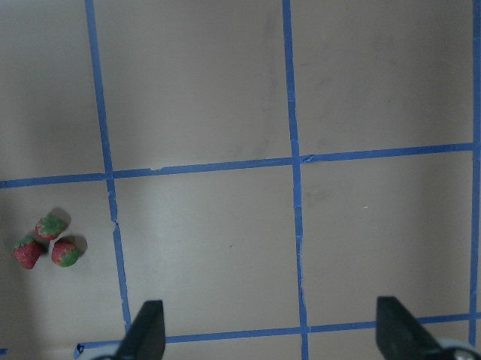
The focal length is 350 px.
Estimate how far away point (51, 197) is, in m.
0.462
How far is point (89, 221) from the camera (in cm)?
46.6
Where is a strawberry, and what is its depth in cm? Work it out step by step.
Position in the image: (27, 249)
Endpoints: (16, 243), (37, 259)
Size in the image = √((37 − 16)² + (259 − 243)²) = 26 px
True size ≈ 3.4 cm
Distance from the camera = focal length × true size / size in the image = 350 × 3.4 / 26 = 45.8 cm
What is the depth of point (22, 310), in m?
0.482
